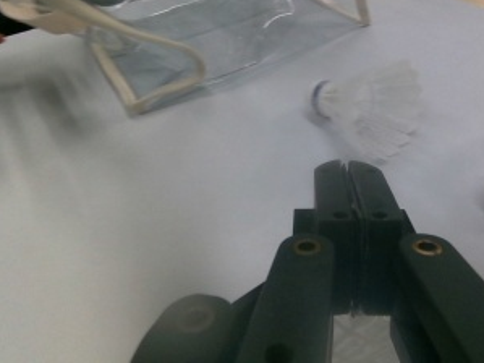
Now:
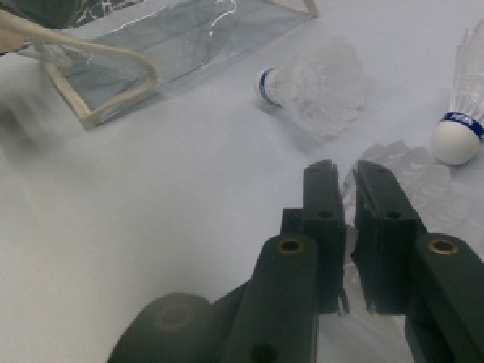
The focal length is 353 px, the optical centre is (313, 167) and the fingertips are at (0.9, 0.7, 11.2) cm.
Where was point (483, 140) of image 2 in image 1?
out of view
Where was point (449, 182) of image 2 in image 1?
out of view
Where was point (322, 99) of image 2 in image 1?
[374, 119]
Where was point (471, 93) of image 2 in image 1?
out of view
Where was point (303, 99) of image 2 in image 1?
[355, 116]
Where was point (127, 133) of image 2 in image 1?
[170, 126]
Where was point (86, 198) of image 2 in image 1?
[128, 190]
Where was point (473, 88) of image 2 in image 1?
out of view
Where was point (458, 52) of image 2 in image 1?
out of view
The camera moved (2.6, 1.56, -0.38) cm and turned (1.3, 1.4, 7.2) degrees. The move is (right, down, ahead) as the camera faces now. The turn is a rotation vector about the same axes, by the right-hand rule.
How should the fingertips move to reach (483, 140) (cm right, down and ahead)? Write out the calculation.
Match in image 1: out of view, so can't triangulate
Estimated depth ≈ 18.9 cm
Right of the camera = (x - centre x) * depth / focal length = (483 - 313) * 18.9 / 353 = 9.1 cm
Down from the camera = (y - centre y) * depth / focal length = (140 - 167) * 18.9 / 353 = -1.4 cm
Offset = (right, down, depth) - fingertips = (9.1, -1.4, 18.9) - (0.9, 0.7, 11.2) = (8.2, -2.1, 7.7) cm
Would the fingertips close on that exact spot? no
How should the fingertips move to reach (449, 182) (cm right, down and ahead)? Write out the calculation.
Match in image 1: out of view, so can't triangulate
Estimated depth ≈ 19.0 cm
Right of the camera = (x - centre x) * depth / focal length = (449 - 313) * 19.0 / 353 = 7.3 cm
Down from the camera = (y - centre y) * depth / focal length = (182 - 167) * 19.0 / 353 = 0.8 cm
Offset = (right, down, depth) - fingertips = (7.3, 0.8, 19.0) - (0.9, 0.7, 11.2) = (6.4, 0.1, 7.8) cm
Would the fingertips close on that exact spot? no
